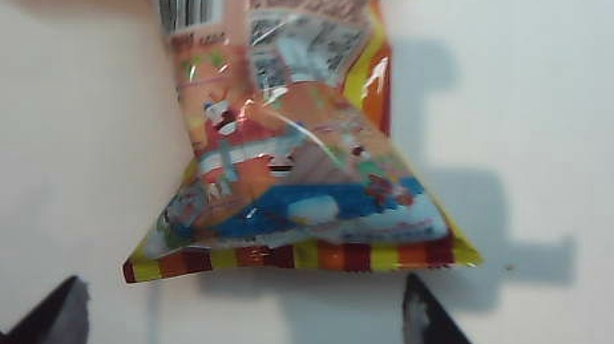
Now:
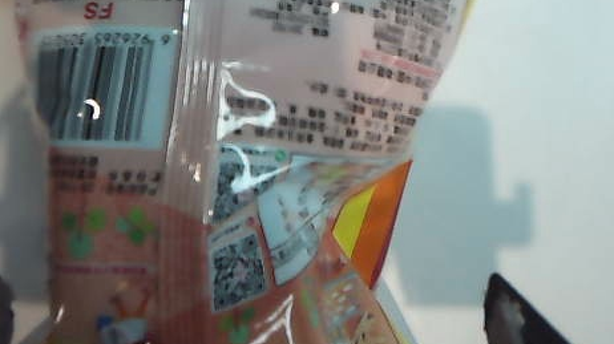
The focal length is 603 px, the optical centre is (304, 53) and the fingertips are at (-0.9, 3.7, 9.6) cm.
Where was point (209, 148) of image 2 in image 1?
[245, 16]
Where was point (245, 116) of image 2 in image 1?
out of view
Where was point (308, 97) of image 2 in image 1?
out of view
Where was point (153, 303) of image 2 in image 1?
[230, 92]
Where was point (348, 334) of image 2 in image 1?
[353, 133]
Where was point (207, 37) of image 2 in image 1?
out of view
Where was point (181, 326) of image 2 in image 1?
[244, 98]
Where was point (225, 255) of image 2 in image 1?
[260, 63]
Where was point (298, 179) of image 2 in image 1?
[294, 28]
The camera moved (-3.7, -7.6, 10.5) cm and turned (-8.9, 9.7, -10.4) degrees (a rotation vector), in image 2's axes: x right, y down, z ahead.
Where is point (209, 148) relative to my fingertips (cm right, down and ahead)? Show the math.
In image 1: (245, 16)
Lens distortion: small
With the camera's turn undone = (245, 16) rotated by (8.9, -9.7, 10.4) degrees = (154, -102)
Disparity in y = -102 - 148 = -250 px
Pixels from centre = -102 - 53 = -155 px
Depth = (focal length · move down - pixels from centre · move ahead) / disparity = (603 · (-7.6) - (-155) · 10.5) / (-250) = (-4582.8 - (-1627.5)) / (-250) = -2955.3 / (-250) = 11.8 cm
Right of the camera = (x - centre x) · depth / focal length = (209 - 304) · 11.8 / 603 = -1.9 cm
Down from the camera = (y - centre y) · depth / focal length = (148 - 53) · 11.8 / 603 = 1.9 cm
From the fingertips = (right, down, depth) - fingertips = (-1.9, 1.9, 11.8) - (-0.9, 3.7, 9.6) = (-1.0, -1.8, 2.2) cm
Between the fingers? no
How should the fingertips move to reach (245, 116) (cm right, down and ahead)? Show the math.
In image 1: out of view, so can't triangulate
Depth by eye ≈ 12.1 cm
Right of the camera = (x - centre x) · depth / focal length = (245 - 304) · 12.1 / 603 = -1.2 cm
Down from the camera = (y - centre y) · depth / focal length = (116 - 53) · 12.1 / 603 = 1.3 cm
From the fingertips = (right, down, depth) - fingertips = (-1.2, 1.3, 12.1) - (-0.9, 3.7, 9.6) = (-0.3, -2.4, 2.5) cm
Between the fingers? no
